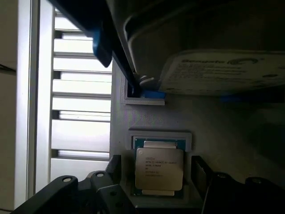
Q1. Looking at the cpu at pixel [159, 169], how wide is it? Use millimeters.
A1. 42

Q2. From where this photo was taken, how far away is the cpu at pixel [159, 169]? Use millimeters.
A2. 151

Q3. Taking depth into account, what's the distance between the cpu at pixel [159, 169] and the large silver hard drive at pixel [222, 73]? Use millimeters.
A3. 108

